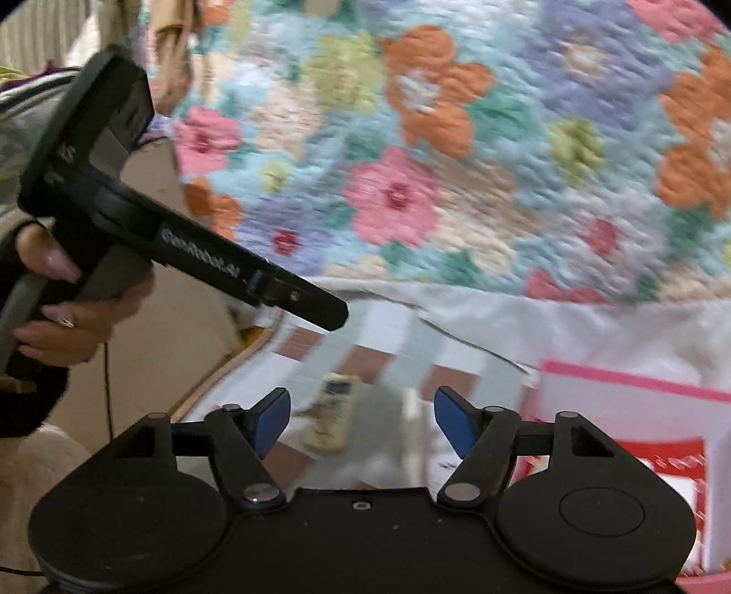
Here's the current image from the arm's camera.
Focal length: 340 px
Please tell me the depth of the point at column 317, row 219 as seen from the camera. Round it. Around 0.52m
Distance of the point at column 603, row 221 relative to the point at column 270, row 348? Round it. Around 0.53m
Quick one: the point at column 603, row 221 or the point at column 270, row 348, which is farther out from the camera? The point at column 270, row 348
Does the camera see the point at column 458, row 225 at a greater distance than the point at column 367, row 305? Yes or no? No
For this image, determine the depth of the point at column 525, row 294. Round it. Around 0.39m
Distance of the point at column 301, row 45 from the lens? Round it. Around 0.40m
